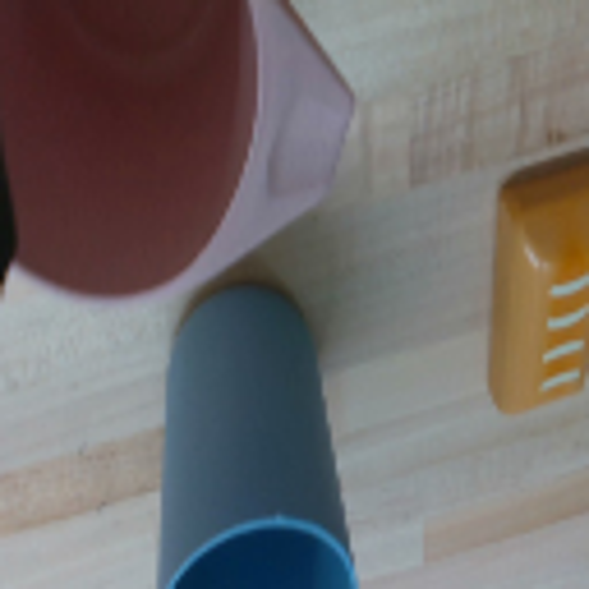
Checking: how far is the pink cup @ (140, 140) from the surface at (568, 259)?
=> That's roughly 7.6 in.
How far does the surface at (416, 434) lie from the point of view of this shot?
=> Looks like 13.5 in.
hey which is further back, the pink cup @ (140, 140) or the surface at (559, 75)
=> The surface at (559, 75) is the farther one.
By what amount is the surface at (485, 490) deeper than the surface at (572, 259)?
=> 4.3 in behind.
